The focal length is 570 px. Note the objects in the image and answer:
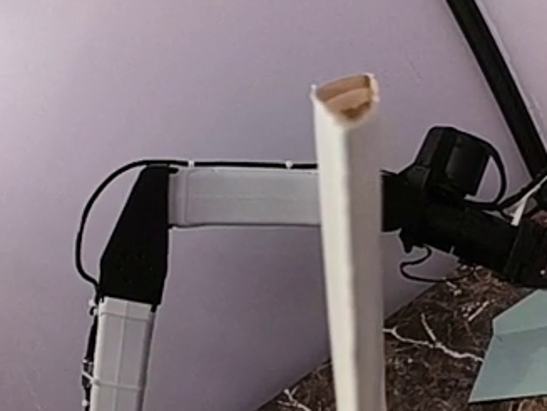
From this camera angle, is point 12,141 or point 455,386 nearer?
point 455,386

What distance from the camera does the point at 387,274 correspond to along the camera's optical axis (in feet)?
2.699

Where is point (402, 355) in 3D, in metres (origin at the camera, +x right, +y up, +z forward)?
(0.160, -0.187, 0.686)

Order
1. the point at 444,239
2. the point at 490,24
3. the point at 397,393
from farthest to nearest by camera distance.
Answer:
the point at 490,24
the point at 397,393
the point at 444,239

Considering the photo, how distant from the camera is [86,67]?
0.723m

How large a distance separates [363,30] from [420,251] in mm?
335

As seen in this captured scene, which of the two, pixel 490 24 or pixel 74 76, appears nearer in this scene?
pixel 74 76

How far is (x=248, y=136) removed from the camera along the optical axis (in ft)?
2.553

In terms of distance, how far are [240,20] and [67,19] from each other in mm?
232

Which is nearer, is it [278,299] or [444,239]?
[444,239]

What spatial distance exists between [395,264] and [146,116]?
0.411 m

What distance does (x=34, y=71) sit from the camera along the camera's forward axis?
0.709 meters

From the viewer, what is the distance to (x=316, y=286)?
2.672ft

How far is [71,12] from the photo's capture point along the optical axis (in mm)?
709

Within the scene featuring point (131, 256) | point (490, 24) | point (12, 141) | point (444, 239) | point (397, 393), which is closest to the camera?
point (131, 256)

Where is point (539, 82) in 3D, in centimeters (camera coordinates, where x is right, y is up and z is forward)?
(38.1, 18.8, 76.4)

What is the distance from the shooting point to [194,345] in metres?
0.790

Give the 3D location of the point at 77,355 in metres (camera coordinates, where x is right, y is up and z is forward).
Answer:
(-0.281, -0.203, 0.763)

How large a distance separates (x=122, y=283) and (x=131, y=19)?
38.7 centimetres

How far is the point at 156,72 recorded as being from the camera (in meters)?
0.743

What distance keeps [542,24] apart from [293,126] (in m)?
0.368

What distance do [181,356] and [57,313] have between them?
186 mm

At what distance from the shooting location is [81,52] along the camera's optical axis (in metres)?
0.719
